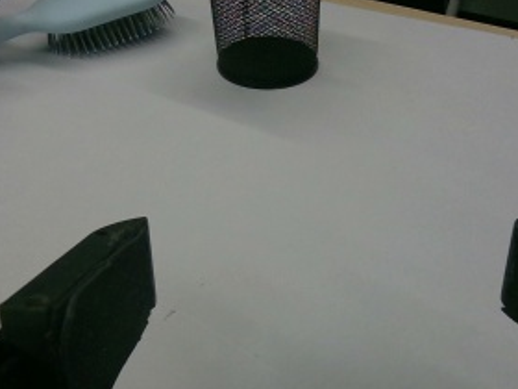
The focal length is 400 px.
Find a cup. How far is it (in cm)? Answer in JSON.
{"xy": [267, 19], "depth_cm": 26.9}
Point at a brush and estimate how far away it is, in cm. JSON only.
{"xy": [95, 21], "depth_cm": 32.2}
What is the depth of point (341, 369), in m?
0.156
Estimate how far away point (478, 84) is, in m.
0.315
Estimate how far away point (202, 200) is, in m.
0.219
